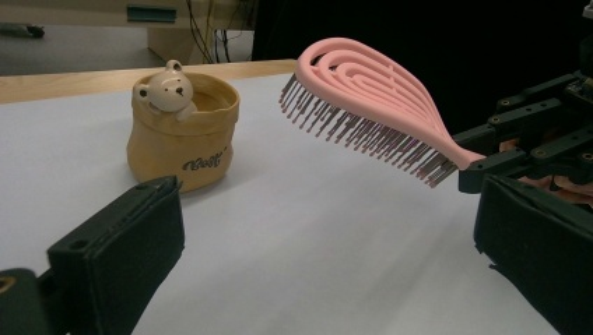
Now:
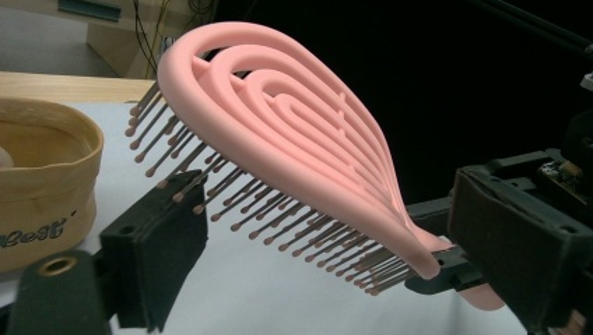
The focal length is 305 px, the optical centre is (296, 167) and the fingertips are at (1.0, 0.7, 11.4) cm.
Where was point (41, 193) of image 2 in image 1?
[212, 130]
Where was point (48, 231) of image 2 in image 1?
[213, 160]
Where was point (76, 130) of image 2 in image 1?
[215, 92]
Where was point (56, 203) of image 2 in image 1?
[218, 139]
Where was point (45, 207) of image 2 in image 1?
[213, 141]
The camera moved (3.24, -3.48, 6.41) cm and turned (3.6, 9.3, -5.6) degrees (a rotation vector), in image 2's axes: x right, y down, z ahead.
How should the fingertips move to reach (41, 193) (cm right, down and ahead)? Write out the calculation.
Match in image 1: (212, 130)
Lens distortion: small
With the camera's turn undone = (212, 130) rotated by (-3.6, -9.3, 5.6) degrees = (160, 137)
Parallax in x = 160 - 41 = 119 px
Pixels from centre = 160 - 296 = -136 px
Depth = (focal length * move right - pixels from centre * move ahead) / parallax = (305 * 3.24 - (-136) * 6.41) / 119 = (988.2 - (-871.76)) / 119 = 1859.96 / 119 = 15.6 cm
Right of the camera ≈ -13.2 cm
Down from the camera ≈ 1.3 cm
From the fingertips = (right, down, depth) - fingertips = (-13.2, 1.3, 15.6) - (1.0, 0.7, 11.4) = (-14.2, 0.6, 4.2) cm
Between the fingers? no
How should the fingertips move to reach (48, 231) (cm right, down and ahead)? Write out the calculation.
Match in image 1: (213, 160)
Lens distortion: small
With the camera's turn undone = (213, 160) rotated by (-3.6, -9.3, 5.6) degrees = (157, 168)
Parallax in x = 157 - 48 = 109 px
Pixels from centre = 157 - 296 = -139 px
Depth = (focal length * move right - pixels from centre * move ahead) / parallax = (305 * 3.24 - (-139) * 6.41) / 109 = (988.2 - (-890.99)) / 109 = 1879.19 / 109 = 17.2 cm
Right of the camera ≈ -14.2 cm
Down from the camera ≈ 3.6 cm
From the fingertips = (right, down, depth) - fingertips = (-14.2, 3.6, 17.2) - (1.0, 0.7, 11.4) = (-15.2, 2.9, 5.8) cm
Between the fingers? no
